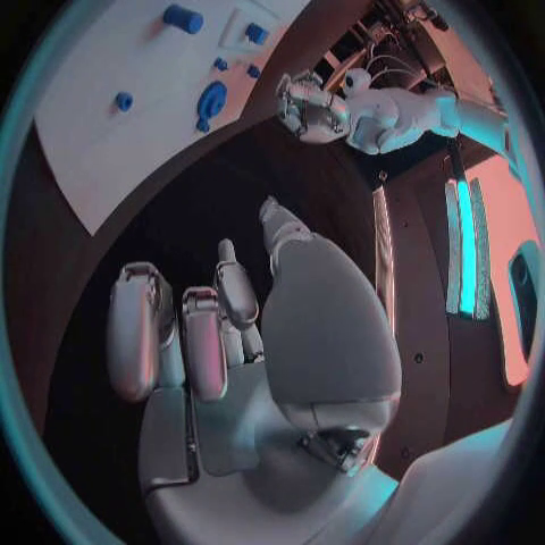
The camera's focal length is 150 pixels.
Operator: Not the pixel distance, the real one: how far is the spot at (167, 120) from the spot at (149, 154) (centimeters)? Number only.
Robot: 4.8
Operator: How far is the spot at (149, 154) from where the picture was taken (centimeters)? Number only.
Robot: 15.8
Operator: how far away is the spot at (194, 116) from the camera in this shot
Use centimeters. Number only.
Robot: 18.8
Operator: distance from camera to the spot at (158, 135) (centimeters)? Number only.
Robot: 14.9
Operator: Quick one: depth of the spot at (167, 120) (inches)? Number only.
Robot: 5.7
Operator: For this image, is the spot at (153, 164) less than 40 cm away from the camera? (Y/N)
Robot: Y
